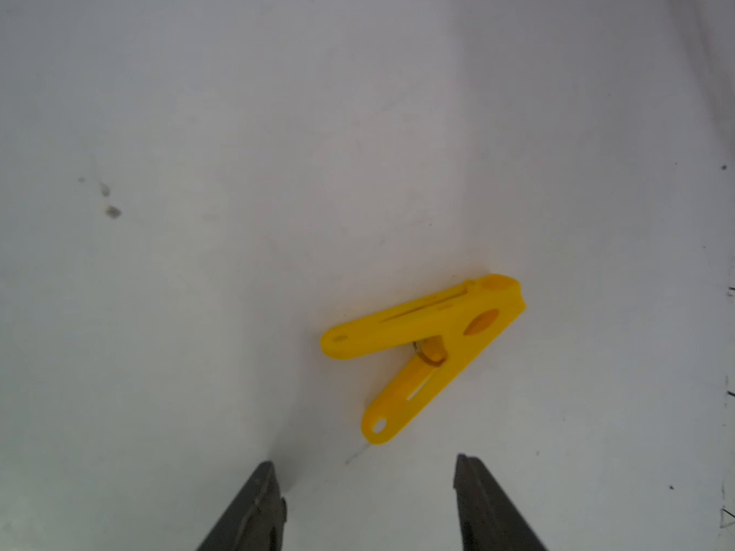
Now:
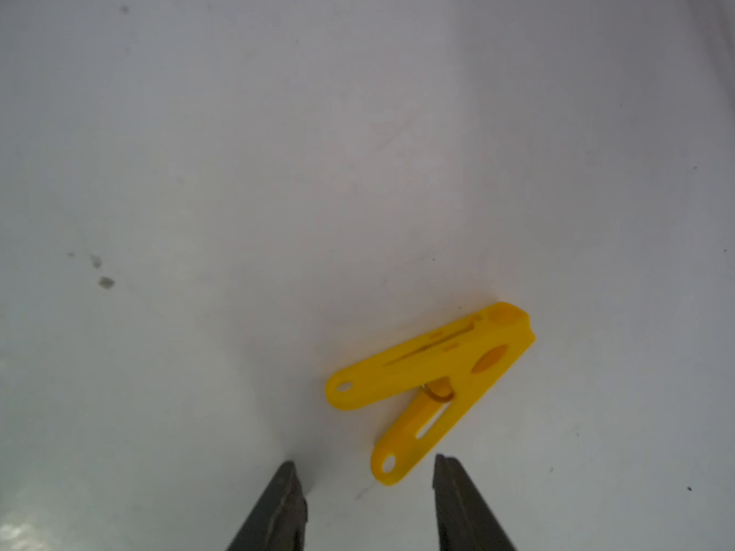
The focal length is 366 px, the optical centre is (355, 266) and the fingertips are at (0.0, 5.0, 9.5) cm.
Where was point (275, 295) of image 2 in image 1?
[275, 244]
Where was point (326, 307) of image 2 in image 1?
[325, 262]
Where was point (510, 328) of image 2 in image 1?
[502, 293]
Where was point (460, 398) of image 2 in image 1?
[451, 360]
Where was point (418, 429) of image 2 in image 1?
[410, 392]
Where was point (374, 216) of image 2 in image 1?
[375, 176]
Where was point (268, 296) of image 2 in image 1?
[269, 245]
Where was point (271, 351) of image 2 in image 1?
[268, 302]
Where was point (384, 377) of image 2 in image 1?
[379, 331]
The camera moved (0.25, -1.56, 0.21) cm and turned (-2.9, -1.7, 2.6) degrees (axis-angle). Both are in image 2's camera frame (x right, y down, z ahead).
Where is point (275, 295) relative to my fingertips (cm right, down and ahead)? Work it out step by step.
Same point in image 1: (275, 244)
Lens distortion: small
With the camera's turn undone = (275, 244) rotated by (2.9, 1.7, -2.6) degrees = (285, 229)
Parallax in y = 229 - 295 = -66 px
Pixels from centre = 229 - 266 = -37 px
Depth = (focal length * move down - pixels from centre * move ahead) / parallax = (366 * (-1.56) - (-37) * 0.21) / (-66) = (-570.96 - (-7.77)) / (-66) = -563.19 / (-66) = 8.5 cm
Right of the camera = (x - centre x) * depth / focal length = (275 - 355) * 8.5 / 366 = -1.9 cm
Down from the camera = (y - centre y) * depth / focal length = (295 - 266) * 8.5 / 366 = 0.7 cm
Offset = (right, down, depth) - fingertips = (-1.9, 0.7, 8.5) - (0.0, 5.0, 9.5) = (-1.9, -4.3, -1.0) cm
Between the fingers? no
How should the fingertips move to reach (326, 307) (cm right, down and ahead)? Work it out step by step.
Same point in image 1: (325, 262)
Lens distortion: small
With the camera's turn undone = (325, 262) rotated by (2.9, 1.7, -2.6) degrees = (335, 245)
Parallax in y = 245 - 307 = -62 px
Pixels from centre = 245 - 266 = -21 px
Depth = (focal length * move down - pixels from centre * move ahead) / parallax = (366 * (-1.56) - (-21) * 0.21) / (-62) = (-570.96 - (-4.41)) / (-62) = -566.55 / (-62) = 9.1 cm
Right of the camera = (x - centre x) * depth / focal length = (326 - 355) * 9.1 / 366 = -0.7 cm
Down from the camera = (y - centre y) * depth / focal length = (307 - 266) * 9.1 / 366 = 1.0 cm
Offset = (right, down, depth) - fingertips = (-0.7, 1.0, 9.1) - (0.0, 5.0, 9.5) = (-0.7, -4.0, -0.4) cm
Between the fingers? no
